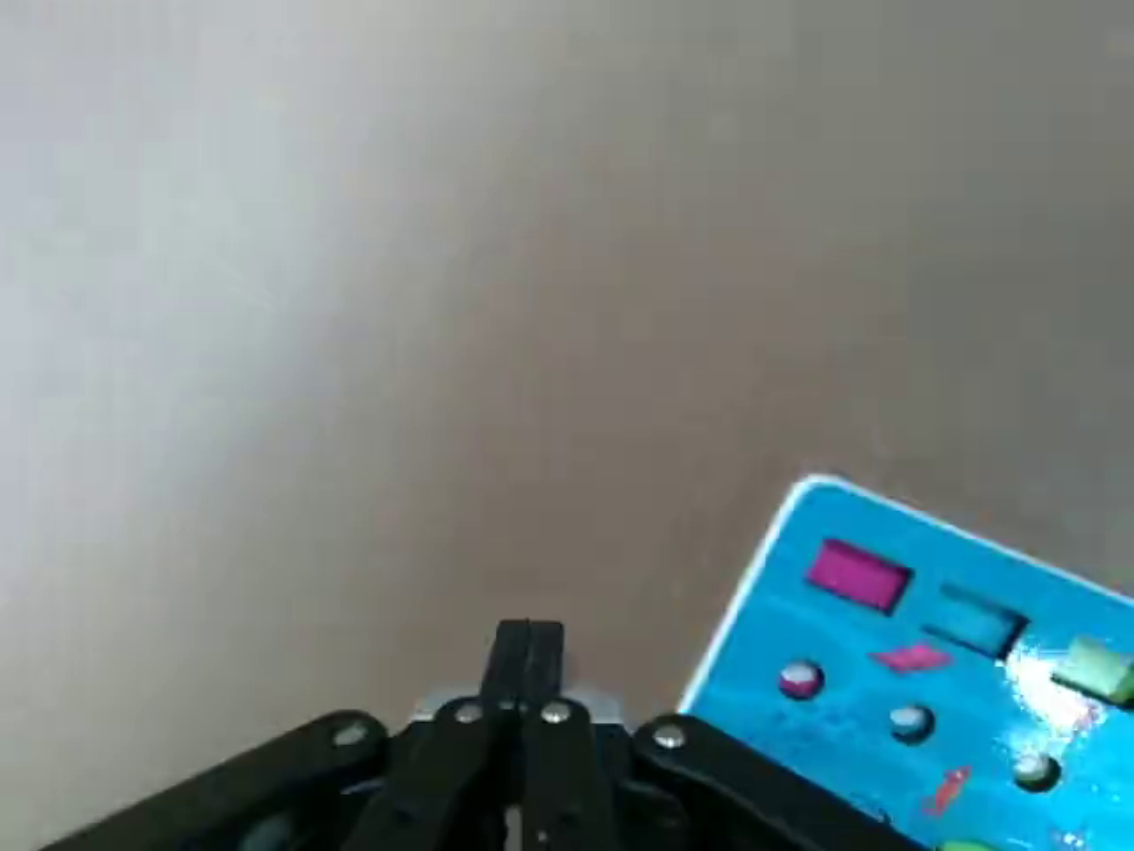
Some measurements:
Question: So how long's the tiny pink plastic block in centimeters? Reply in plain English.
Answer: The estimated length of the tiny pink plastic block is 2.4 cm.

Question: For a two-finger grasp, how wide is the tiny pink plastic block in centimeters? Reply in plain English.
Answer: The tiny pink plastic block has a width of 1.4 cm.

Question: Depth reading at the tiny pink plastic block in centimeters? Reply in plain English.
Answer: Measured from the camera, the tiny pink plastic block is 17.9 cm away.

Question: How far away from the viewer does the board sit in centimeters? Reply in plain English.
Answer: The distance from the camera to the board is 18.1 cm.

